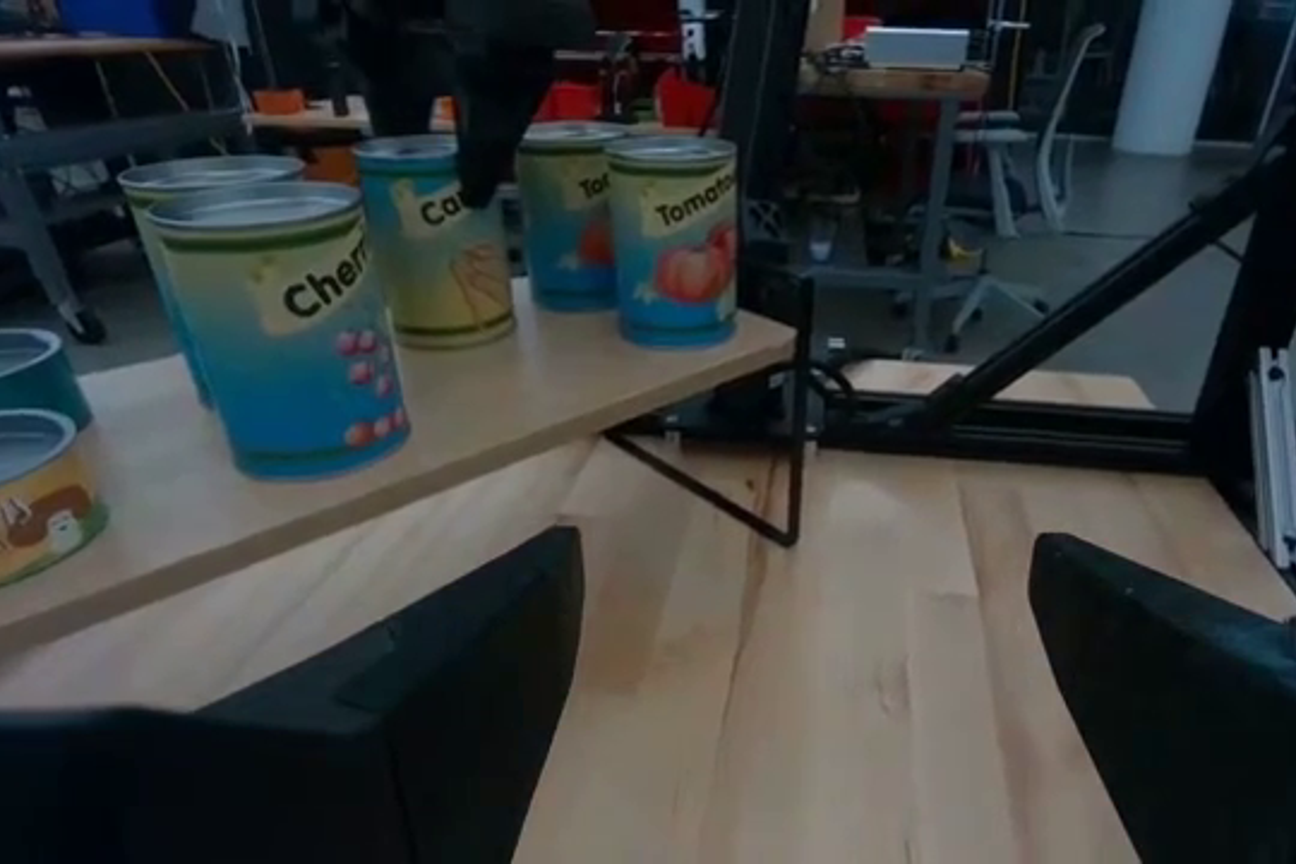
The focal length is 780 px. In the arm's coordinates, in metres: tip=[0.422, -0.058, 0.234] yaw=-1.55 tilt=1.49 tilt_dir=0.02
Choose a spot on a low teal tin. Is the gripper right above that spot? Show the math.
Low teal tin: pixel (25, 368)
Spot straight below the gripper: below the picture
Error right in the picture ~ -0.297 m
Error up in the picture ~ 0.193 m
Picture right, in the arm's axes = (cos(yaw), sin(yaw)) = (cos(-1.55), sin(-1.55)) = (0.021, -1.000)
Picture up, in the arm's axes = (-sin(yaw), cos(yaw)) = (1.000, 0.021)
Move = error right * picture right + error up * picture up = -0.297 * (0.021, -1.000) + 0.193 * (1.000, 0.021) = (0.187, 0.301) m
Goal = tip + move = (0.422, -0.058) + (0.187, 0.301) = (0.609, 0.243) m
Length of the move = sqrt(0.187**2 + 0.301**2) = 0.354 m
Lined up (within 0.02 m)? 0.354 >= 0.02, so no
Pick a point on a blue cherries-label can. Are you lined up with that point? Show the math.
Blue cherries-label can: pixel (272, 267)
Spot straight below the gripper: below the picture
Error right in the picture ~ -0.175 m
Error up in the picture ~ 0.171 m
Picture right, in the arm's axes = (cos(yaw), sin(yaw)) = (cos(-1.55), sin(-1.55)) = (0.021, -1.000)
Picture up, in the arm's axes = (-sin(yaw), cos(yaw)) = (1.000, 0.021)
Move = error right * picture right + error up * picture up = -0.175 * (0.021, -1.000) + 0.171 * (1.000, 0.021) = (0.167, 0.179) m
Goal = tip + move = (0.422, -0.058) + (0.167, 0.179) = (0.589, 0.121) m
Length of the move = sqrt(0.167**2 + 0.179**2) = 0.245 m
Lined up (within 0.02 m)? 0.245 >= 0.02, so no
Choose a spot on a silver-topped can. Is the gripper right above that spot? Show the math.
Silver-topped can: pixel (159, 181)
Spot straight below the gripper: below the picture
Error right in the picture ~ -0.256 m
Error up in the picture ~ 0.236 m
Picture right, in the arm's axes = (cos(yaw), sin(yaw)) = (cos(-1.55), sin(-1.55)) = (0.021, -1.000)
Picture up, in the arm's axes = (-sin(yaw), cos(yaw)) = (1.000, 0.021)
Move = error right * picture right + error up * picture up = -0.256 * (0.021, -1.000) + 0.236 * (1.000, 0.021) = (0.231, 0.261) m
Goal = tip + move = (0.422, -0.058) + (0.231, 0.261) = (0.653, 0.203) m
Length of the move = sqrt(0.231**2 + 0.261**2) = 0.349 m
Lined up (within 0.02 m)? 0.349 >= 0.02, so no
